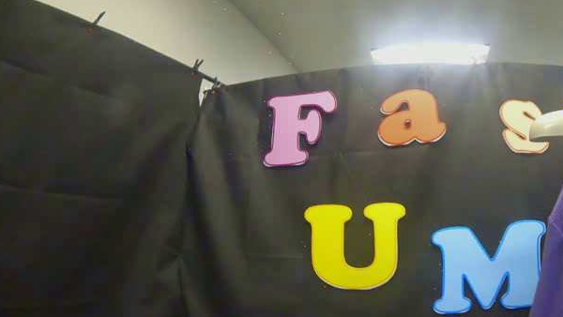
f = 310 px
What's the distance from my viewpoint to the surface at [160, 184], in feet? Just the number.
=> 3.4
Straight-line distance, the surface at [394, 194] to the surface at [411, 51], in feet? Just the number.
=> 8.1
Which is farther out, the surface at [198, 50] or the surface at [394, 194]?
=> surface at [198, 50]
Work out how far the surface at [548, 2] is from the camera's viewpoint. Measure in feet. Just the number.
=> 4.7
Please report the distance between the lens and the surface at [448, 119]. Measure in feet. Just the number.
=> 3.0
depth of the surface at [411, 51] relative to the surface at [192, 18], how much more
Measure in feet. Just the number.
=> 3.5
